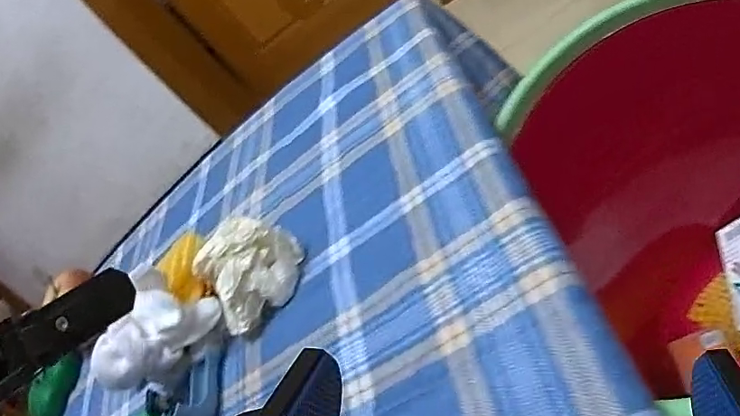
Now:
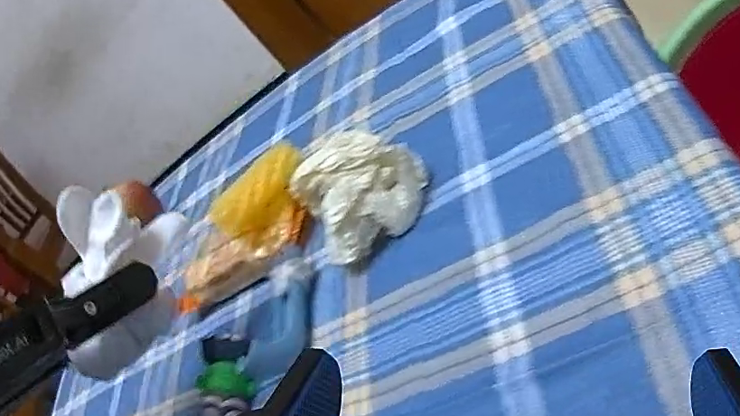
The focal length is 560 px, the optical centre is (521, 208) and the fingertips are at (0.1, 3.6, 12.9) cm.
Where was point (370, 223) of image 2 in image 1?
[257, 298]
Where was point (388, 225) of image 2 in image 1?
[271, 298]
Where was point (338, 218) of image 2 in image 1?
[229, 295]
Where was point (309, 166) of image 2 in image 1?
[204, 253]
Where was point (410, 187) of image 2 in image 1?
[287, 263]
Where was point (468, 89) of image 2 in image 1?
[337, 168]
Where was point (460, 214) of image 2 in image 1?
[327, 283]
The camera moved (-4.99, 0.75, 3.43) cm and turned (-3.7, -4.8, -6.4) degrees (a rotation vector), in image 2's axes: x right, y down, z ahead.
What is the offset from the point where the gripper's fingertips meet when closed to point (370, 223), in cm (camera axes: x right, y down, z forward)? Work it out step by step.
Same point in image 1: (257, 298)
Lens distortion: too large to triangulate
Depth by eye: about 23.8 cm
Right of the camera: about -6.6 cm
Down from the camera: about 0.7 cm
From the fingertips = (right, down, depth) - fingertips = (-6.6, 0.7, 23.8) - (0.1, 3.6, 12.9) = (-6.7, -2.9, 10.9) cm
Between the fingers? no
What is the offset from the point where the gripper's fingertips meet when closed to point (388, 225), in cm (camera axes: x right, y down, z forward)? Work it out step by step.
Same point in image 1: (271, 298)
Lens distortion: too large to triangulate
Depth by eye: about 23.9 cm
Right of the camera = (x - centre x) * depth / focal length = (388 - 521) * 23.9 / 560 = -5.7 cm
Down from the camera = (y - centre y) * depth / focal length = (225 - 208) * 23.9 / 560 = 0.7 cm
From the fingertips = (right, down, depth) - fingertips = (-5.7, 0.7, 23.9) - (0.1, 3.6, 12.9) = (-5.8, -2.9, 11.0) cm
Between the fingers? no
